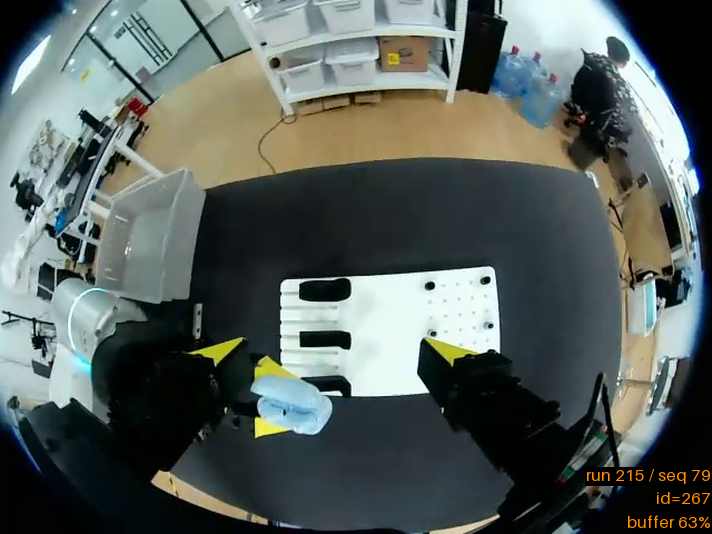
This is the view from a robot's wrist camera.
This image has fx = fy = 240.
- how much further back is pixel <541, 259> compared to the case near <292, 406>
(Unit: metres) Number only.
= 0.134
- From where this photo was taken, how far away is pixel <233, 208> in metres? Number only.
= 0.380
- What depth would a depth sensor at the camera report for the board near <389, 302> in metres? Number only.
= 0.289
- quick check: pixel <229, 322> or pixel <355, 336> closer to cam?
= pixel <355, 336>
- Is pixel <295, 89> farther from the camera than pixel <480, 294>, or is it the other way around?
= pixel <295, 89>
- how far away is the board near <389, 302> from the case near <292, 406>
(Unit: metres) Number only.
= 0.189
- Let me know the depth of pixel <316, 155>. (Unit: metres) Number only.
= 1.299
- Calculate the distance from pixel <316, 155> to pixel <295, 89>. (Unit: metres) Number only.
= 0.533
